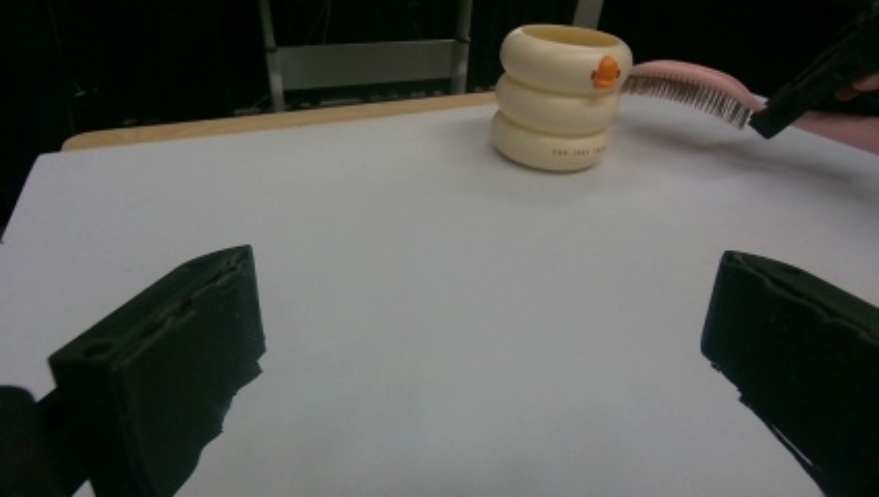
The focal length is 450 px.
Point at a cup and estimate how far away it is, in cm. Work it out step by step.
Position in the image: (564, 98)
Opposite edges: (495, 85), (617, 109)
Size in pixels = sqrt((617 - 495)^2 + (109 - 85)^2) = 124 px
Physical size: about 9.9 cm
Distance from the camera = focal length * physical size / size in pixels = 450 * 9.9 / 124 = 35.9 cm
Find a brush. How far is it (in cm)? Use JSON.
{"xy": [691, 94], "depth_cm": 41.7}
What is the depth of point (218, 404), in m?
0.07
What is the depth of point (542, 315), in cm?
23.7
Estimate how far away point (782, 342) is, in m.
0.07
